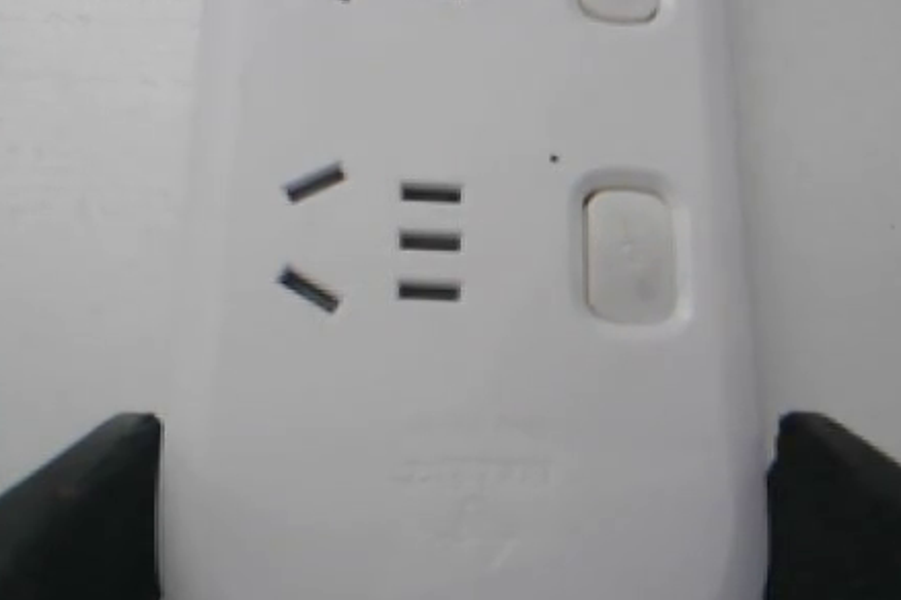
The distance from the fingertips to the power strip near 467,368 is 0.8 in.
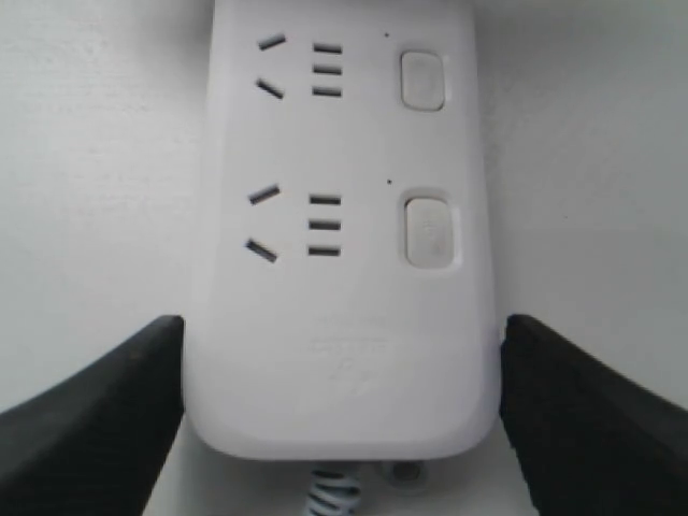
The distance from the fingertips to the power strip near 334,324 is 0.6 in.
